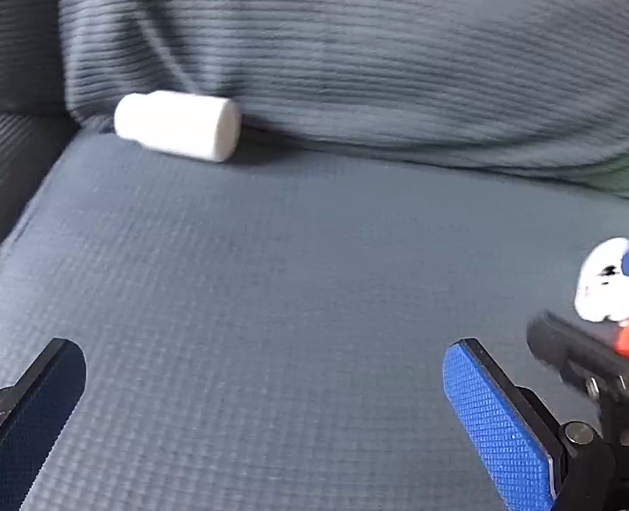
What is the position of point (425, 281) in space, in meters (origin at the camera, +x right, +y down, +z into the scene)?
(0.064, 0.016, 0.240)

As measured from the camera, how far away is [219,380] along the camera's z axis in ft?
0.59

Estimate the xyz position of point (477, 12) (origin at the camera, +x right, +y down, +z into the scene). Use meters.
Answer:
(0.111, -0.153, 0.232)

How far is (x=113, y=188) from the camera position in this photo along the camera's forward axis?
9.96 inches

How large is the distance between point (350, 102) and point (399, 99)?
0.113ft

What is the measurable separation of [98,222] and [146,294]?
6.5cm

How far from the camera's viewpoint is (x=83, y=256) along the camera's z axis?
0.21 metres

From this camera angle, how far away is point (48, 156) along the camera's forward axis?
0.28 metres

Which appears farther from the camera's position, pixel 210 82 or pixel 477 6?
pixel 210 82

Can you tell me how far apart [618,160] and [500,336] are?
0.22 metres

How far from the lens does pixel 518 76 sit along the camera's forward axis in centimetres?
25.6

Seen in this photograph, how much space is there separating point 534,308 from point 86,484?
9.97 inches

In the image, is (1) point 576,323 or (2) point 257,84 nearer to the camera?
(1) point 576,323

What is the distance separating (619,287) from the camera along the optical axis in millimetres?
226

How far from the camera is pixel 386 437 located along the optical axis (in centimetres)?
17.5

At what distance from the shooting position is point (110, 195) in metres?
0.25

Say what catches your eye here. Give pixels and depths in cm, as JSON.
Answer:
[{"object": "white cylindrical bottle", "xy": [177, 124], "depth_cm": 25.8}, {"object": "grey sofa seat", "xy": [270, 331], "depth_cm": 20.2}]

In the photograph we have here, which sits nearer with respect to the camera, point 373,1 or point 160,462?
point 160,462
